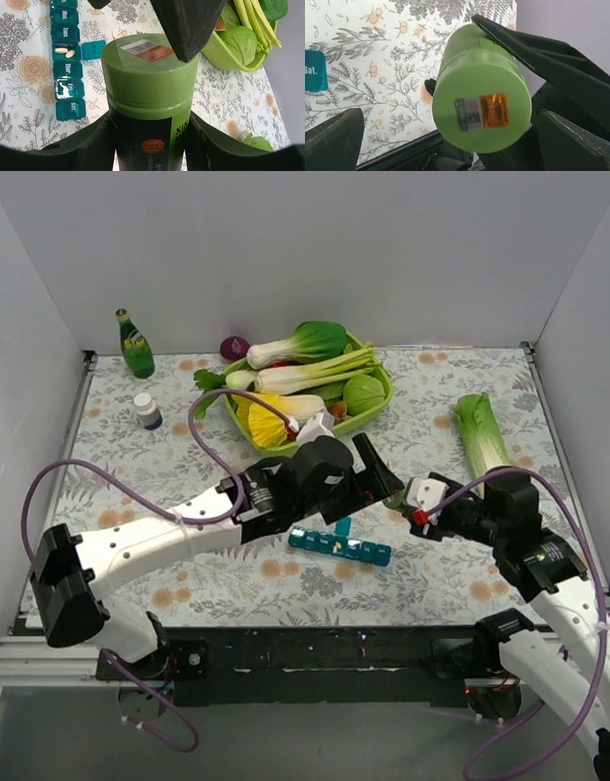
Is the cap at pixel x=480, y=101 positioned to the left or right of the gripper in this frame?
right
